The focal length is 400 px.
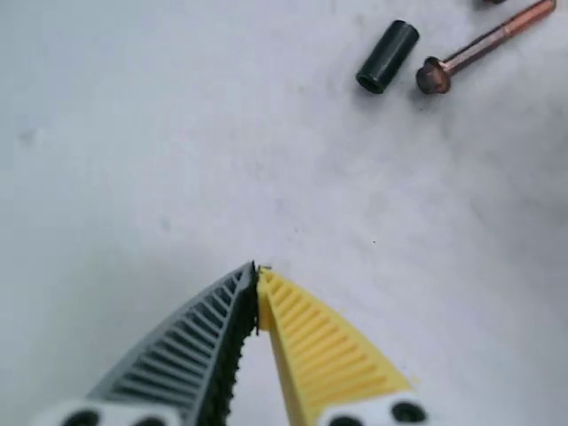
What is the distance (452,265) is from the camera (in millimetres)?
198

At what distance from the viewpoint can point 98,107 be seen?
26.1 centimetres

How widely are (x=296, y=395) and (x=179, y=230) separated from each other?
6.65 inches

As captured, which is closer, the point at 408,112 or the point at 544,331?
the point at 544,331

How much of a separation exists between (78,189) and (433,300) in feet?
0.723

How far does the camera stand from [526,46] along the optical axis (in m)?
0.203

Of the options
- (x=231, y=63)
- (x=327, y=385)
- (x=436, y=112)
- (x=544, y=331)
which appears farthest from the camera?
(x=231, y=63)

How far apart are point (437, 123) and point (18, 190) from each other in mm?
265

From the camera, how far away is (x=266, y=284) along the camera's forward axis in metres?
0.115

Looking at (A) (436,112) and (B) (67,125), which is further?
(B) (67,125)

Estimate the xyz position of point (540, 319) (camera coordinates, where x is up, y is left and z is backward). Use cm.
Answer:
(-4.9, -11.9, -18.6)

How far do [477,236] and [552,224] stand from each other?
3.4 centimetres

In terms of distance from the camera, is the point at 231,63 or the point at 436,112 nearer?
the point at 436,112

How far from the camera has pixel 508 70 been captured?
0.669ft

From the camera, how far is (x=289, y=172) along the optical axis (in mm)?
224

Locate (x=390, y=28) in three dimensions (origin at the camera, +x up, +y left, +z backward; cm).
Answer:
(9.5, -5.4, -20.7)

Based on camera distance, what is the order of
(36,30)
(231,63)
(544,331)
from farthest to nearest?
(36,30)
(231,63)
(544,331)

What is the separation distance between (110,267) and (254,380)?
0.358 feet

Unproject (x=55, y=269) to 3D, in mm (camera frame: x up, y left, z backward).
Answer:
(-35, 144, -251)

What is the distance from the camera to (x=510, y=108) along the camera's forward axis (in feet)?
0.660

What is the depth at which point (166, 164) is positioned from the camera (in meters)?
0.243

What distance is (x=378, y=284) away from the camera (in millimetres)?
205

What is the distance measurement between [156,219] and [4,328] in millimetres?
123
